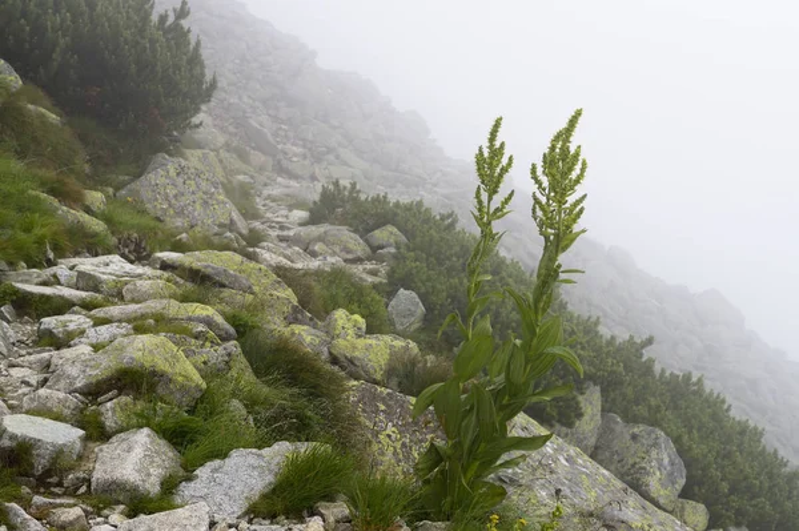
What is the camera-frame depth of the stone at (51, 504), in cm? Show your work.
Opposite edges: (30, 501), (78, 505)
Actual size parallel to the image plane ≈ 25.5 cm
Size in the image = √((78 - 30)² + (505 - 501)²) = 48 px
Focal length ≈ 490 px
Depth = focal length · actual size / size in the image = 490 · 25.5 / 48 = 260.3 cm
